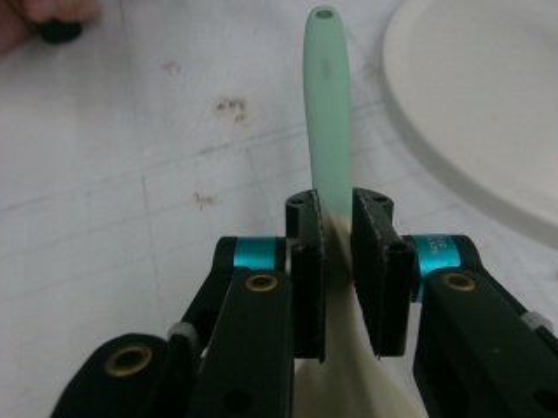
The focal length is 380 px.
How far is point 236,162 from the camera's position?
17.2 centimetres

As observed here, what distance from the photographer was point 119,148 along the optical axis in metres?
0.18

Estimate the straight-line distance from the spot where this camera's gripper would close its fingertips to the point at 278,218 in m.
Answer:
0.04

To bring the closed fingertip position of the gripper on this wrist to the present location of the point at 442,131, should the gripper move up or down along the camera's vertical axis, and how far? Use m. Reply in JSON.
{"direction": "up", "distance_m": 0.039}

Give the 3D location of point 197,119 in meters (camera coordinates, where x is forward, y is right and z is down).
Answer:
(0.190, -0.040, -0.045)

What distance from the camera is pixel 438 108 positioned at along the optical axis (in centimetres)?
16.3

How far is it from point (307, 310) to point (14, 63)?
0.25 metres

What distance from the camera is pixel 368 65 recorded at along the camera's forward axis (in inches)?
7.99

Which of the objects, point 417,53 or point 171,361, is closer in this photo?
point 171,361

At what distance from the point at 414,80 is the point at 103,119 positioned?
0.15 metres

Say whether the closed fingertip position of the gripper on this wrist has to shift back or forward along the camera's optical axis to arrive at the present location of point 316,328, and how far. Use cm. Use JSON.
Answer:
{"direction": "back", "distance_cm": 3.5}

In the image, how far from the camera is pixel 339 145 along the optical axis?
0.414ft

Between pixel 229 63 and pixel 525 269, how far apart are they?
17.6 centimetres

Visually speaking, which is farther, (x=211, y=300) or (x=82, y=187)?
(x=82, y=187)

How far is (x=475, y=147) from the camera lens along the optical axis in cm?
14.9

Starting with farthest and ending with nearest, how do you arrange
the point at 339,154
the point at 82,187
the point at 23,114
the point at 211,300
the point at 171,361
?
1. the point at 23,114
2. the point at 82,187
3. the point at 339,154
4. the point at 211,300
5. the point at 171,361

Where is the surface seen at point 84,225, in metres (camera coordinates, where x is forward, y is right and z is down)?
(0.159, -0.080, 0.007)

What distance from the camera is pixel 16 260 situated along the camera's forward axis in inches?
6.01

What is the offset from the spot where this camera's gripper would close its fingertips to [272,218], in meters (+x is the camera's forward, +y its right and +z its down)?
(0.041, -0.016, -0.003)

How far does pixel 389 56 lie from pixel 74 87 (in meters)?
0.17

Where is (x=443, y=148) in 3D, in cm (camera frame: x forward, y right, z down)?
(15.0, 6.7, -2.4)

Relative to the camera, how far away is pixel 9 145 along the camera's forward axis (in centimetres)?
19.1

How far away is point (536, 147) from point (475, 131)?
0.93 inches

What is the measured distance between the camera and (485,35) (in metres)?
0.19

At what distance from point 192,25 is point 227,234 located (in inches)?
6.26

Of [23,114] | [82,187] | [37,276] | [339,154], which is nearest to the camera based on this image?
[339,154]

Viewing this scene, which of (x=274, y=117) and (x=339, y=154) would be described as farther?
(x=274, y=117)
